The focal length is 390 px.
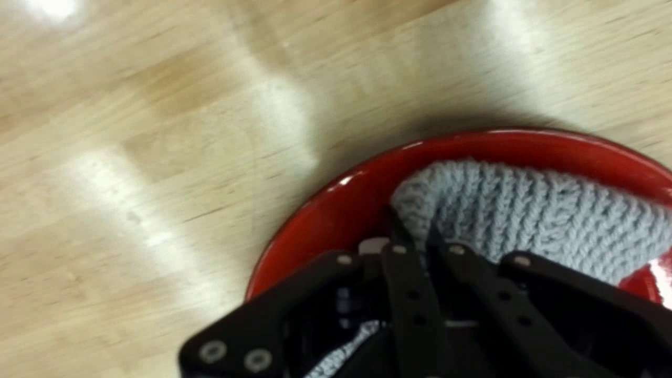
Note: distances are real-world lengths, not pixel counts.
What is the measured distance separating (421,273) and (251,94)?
4.79 inches

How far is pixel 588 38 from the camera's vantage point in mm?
169

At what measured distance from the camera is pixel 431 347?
0.251 ft

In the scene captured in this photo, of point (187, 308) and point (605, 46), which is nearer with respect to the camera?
point (605, 46)

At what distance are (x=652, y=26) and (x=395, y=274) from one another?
0.164m

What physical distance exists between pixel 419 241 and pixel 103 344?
22.6 cm

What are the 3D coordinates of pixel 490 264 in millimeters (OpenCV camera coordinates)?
(52, 26, 131)

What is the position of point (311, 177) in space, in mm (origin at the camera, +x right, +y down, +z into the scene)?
(-13, -6, 200)

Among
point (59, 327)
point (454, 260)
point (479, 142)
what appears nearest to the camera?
point (454, 260)

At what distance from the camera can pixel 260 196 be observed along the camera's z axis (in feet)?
0.673

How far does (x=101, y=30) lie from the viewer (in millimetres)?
177

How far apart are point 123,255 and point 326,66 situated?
15.9 centimetres

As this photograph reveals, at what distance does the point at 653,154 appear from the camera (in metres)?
0.187

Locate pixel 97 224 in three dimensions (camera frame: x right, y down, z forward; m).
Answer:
(-0.134, 0.020, 0.216)

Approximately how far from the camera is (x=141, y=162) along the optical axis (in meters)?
0.201

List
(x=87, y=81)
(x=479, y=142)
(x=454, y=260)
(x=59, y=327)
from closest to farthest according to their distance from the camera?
(x=454, y=260) → (x=479, y=142) → (x=87, y=81) → (x=59, y=327)

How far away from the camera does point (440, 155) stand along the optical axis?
169mm

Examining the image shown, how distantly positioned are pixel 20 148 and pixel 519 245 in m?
0.250

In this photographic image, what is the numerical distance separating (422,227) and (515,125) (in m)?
0.079

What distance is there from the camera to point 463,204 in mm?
165

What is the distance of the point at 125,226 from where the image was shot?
21.6 centimetres

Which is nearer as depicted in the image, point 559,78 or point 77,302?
point 559,78

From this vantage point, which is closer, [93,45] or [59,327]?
[93,45]
